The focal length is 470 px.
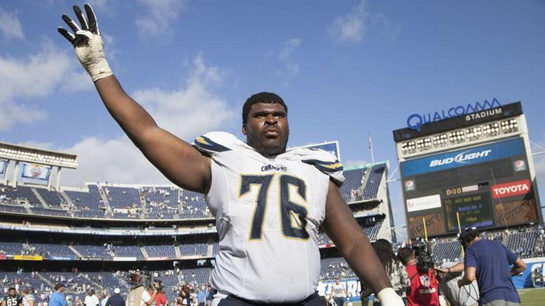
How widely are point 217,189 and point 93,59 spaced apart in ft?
2.99

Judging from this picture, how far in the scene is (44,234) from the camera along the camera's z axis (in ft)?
151

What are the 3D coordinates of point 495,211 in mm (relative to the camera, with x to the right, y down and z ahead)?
(15692, 4143, 33406)

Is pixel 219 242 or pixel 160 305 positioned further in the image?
pixel 160 305

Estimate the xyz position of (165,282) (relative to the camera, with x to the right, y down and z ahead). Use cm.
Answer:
(-1054, 1268, 4653)

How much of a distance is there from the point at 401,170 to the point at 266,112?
3721 cm

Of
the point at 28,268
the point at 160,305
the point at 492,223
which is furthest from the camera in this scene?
the point at 28,268

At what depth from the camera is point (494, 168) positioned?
113 ft

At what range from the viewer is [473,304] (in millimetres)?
7125

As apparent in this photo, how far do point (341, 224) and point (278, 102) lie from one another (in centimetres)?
80

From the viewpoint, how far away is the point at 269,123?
2.66 metres

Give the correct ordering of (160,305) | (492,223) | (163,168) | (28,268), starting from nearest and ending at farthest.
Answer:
(163,168), (160,305), (492,223), (28,268)

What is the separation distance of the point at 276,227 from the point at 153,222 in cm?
5131

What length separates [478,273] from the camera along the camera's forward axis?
598 cm

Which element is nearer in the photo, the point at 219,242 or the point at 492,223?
the point at 219,242

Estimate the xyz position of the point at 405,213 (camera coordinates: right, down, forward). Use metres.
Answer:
(10.29, 4.66, 36.72)

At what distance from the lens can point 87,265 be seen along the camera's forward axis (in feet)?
154

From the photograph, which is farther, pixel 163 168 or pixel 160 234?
pixel 160 234

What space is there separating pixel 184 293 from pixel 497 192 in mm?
27082

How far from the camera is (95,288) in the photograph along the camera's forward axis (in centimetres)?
4256

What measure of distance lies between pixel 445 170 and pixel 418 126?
4757 mm

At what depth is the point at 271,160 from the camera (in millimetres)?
2604

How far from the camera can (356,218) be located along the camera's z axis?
1841 inches
